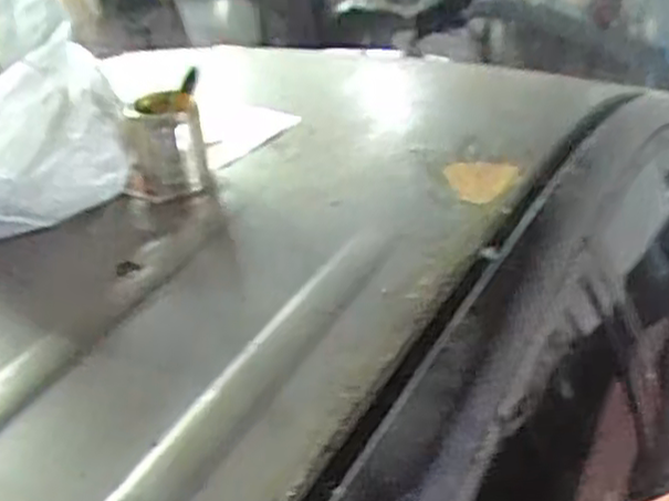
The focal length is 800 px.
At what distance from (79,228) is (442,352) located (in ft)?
1.552

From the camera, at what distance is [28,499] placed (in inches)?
25.65

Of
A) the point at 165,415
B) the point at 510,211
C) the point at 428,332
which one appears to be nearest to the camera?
the point at 165,415

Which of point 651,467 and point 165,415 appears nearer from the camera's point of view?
point 165,415

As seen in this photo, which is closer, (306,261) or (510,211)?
(306,261)

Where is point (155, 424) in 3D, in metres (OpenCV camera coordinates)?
(-0.170, 0.164, 0.737)

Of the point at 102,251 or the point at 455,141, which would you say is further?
the point at 455,141

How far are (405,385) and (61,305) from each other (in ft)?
1.260

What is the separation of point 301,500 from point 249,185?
0.492m

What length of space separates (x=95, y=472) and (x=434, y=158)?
0.641m

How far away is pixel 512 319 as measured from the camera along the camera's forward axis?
88.8 cm

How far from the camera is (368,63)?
5.395 feet

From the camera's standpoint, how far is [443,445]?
746mm

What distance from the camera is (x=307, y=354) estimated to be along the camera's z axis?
0.772m

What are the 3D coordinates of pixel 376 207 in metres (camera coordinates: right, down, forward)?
(0.052, -0.052, 1.011)

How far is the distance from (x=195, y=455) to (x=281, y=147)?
60.6 cm

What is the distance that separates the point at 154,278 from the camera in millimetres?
882

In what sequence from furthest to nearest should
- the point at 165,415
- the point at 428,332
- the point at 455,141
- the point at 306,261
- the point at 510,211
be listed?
the point at 455,141 > the point at 510,211 > the point at 306,261 > the point at 428,332 > the point at 165,415

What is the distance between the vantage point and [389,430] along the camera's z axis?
0.719 metres

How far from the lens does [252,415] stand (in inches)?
28.00

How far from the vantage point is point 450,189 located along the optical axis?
1048mm

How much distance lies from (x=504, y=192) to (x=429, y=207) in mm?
126

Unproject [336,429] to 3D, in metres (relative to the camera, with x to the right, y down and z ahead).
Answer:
(0.002, 0.166, 0.726)
